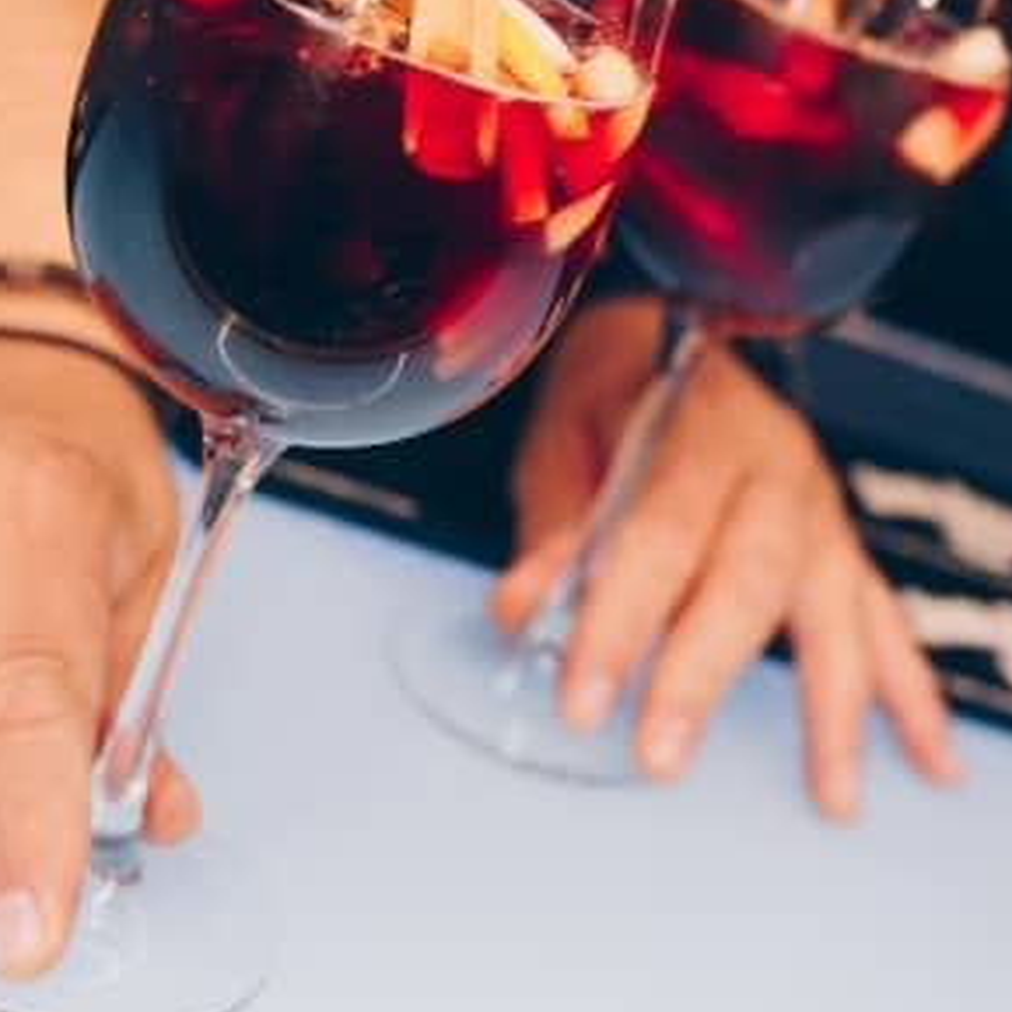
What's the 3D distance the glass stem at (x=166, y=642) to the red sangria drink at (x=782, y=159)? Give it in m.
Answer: 0.180 meters.
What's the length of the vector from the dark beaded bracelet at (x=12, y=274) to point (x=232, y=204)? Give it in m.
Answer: 0.147 meters.
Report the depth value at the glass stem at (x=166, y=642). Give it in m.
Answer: 0.552 meters.
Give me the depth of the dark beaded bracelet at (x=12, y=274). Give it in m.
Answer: 0.667 meters.
